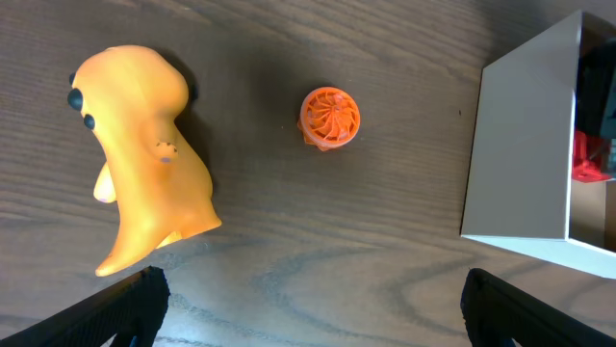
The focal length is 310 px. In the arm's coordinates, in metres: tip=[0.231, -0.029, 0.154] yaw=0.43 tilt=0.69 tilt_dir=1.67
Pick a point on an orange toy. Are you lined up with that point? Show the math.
Orange toy: at (129, 93)
Going straight down, the gripper lands at: (255, 252)
Error right in the image ~ -0.087 m
Error up in the image ~ 0.100 m
Image right, in the arm's axes = (cos(yaw), sin(yaw)) = (cos(0.43), sin(0.43)) = (0.909, 0.417)
Image up, in the arm's axes = (-sin(yaw), cos(yaw)) = (-0.417, 0.909)
Move = error right * image right + error up * image up = -0.087 * (0.909, 0.417) + 0.100 * (-0.417, 0.909) = (-0.121, 0.055) m
Target = tip + move = (0.231, -0.029) + (-0.121, 0.055) = (0.110, 0.026) m
Length of the move = sqrt((-0.121)**2 + 0.055**2) = 0.133 m
Lined up (within 0.02 m)? 0.133 >= 0.02, so no
